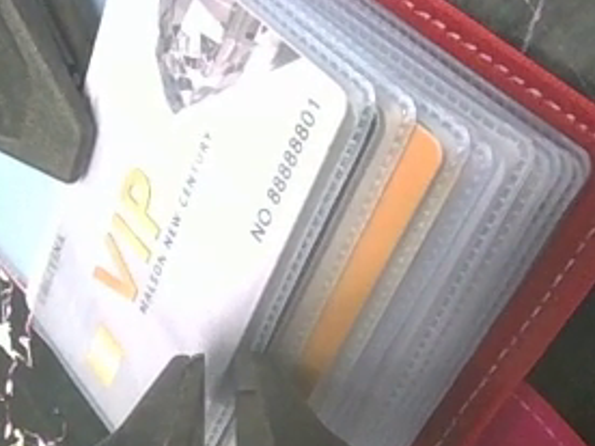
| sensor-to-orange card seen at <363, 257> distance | 13.2 cm |
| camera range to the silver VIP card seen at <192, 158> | 14.7 cm |
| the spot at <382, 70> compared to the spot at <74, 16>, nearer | The spot at <382, 70> |
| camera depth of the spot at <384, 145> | 12.6 cm |
